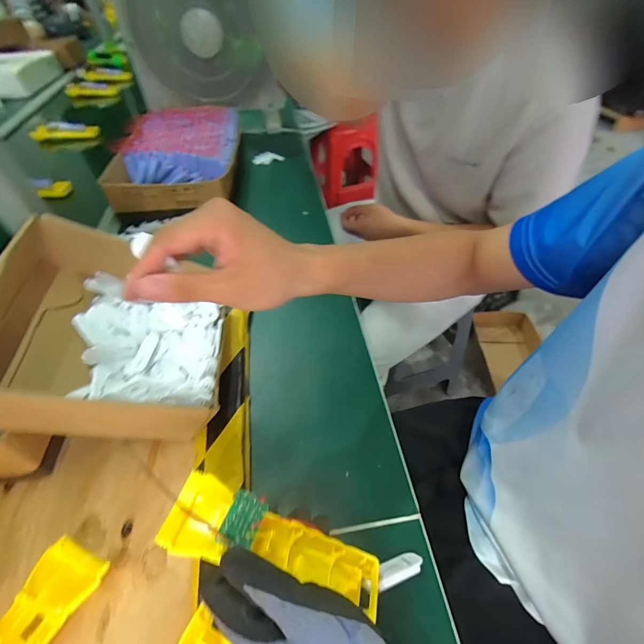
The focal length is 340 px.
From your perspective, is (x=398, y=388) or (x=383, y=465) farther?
(x=398, y=388)

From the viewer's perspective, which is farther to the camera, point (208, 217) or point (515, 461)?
point (515, 461)

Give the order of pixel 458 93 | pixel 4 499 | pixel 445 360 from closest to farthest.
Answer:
pixel 4 499 → pixel 458 93 → pixel 445 360

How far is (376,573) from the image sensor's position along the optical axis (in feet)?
0.87

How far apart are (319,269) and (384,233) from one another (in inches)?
18.20

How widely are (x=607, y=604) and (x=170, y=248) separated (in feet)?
1.32

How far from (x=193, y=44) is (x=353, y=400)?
36.15 inches

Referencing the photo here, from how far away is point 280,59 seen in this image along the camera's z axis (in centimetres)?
105.8

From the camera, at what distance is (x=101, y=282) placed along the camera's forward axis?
1.338ft

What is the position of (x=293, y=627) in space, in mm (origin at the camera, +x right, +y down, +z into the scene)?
(-16, 177, 199)

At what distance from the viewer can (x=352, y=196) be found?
1.98 metres

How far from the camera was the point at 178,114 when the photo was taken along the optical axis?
2.720 feet

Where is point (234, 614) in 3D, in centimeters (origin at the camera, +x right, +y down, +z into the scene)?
(-5.5, 18.5, 21.6)

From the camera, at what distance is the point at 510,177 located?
584mm

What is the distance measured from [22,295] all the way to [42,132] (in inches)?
35.50

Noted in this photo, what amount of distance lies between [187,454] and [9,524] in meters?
0.16

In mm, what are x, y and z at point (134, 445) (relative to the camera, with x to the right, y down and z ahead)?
(-192, 126, 350)

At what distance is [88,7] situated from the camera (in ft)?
5.39

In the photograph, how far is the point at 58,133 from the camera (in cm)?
95.0

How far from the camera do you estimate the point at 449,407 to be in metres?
0.52

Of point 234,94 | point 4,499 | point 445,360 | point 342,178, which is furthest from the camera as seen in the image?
point 342,178

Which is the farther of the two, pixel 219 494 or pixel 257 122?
pixel 257 122

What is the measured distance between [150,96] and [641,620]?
1209mm
